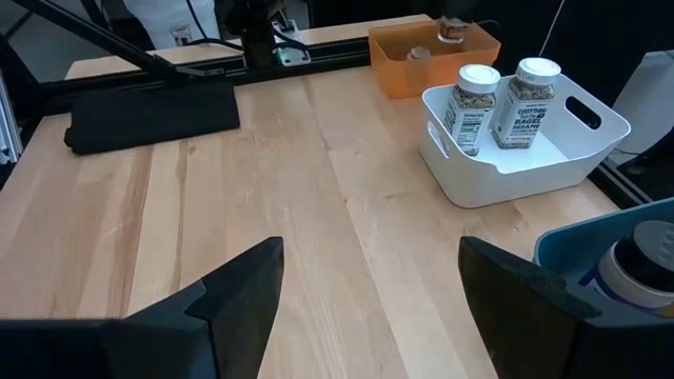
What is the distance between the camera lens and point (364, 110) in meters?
0.527

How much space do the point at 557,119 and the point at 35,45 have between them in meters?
3.345

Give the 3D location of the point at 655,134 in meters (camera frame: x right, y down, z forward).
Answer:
(1.635, -0.295, 1.754)

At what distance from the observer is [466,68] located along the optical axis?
15.18 inches

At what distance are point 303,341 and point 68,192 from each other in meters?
0.361

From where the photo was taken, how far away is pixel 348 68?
61.4cm

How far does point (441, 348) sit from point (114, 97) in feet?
1.868

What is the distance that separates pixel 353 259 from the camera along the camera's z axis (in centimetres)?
35.2

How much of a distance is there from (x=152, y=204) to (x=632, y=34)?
1.892 metres

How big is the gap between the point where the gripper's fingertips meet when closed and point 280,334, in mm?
231

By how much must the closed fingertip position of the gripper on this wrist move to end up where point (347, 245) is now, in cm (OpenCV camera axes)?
(-0.3, 4.0, 25.4)

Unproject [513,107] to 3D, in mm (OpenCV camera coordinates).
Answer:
(210, -101, 411)

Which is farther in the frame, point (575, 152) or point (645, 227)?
point (575, 152)

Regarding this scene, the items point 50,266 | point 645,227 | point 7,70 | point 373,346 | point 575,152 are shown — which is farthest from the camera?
point 7,70

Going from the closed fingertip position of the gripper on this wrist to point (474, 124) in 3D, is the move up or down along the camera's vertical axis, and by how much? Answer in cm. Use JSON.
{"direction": "up", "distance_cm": 9.8}

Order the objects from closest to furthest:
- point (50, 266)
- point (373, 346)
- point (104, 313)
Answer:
point (373, 346) → point (104, 313) → point (50, 266)

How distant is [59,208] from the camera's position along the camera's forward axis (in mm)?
409

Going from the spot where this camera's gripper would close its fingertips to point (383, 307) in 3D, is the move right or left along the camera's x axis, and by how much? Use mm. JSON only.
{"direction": "right", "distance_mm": 30}

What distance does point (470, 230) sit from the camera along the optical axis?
37.2 cm

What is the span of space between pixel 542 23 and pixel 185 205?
4.868ft

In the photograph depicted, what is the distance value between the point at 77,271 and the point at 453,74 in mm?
555

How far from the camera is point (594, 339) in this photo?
55mm

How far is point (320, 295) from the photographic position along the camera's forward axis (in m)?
0.327

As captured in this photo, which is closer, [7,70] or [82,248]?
[82,248]

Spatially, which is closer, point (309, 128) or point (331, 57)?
point (309, 128)

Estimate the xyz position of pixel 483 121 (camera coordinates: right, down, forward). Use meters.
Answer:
(0.171, -0.083, 0.404)

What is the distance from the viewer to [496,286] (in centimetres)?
8.3
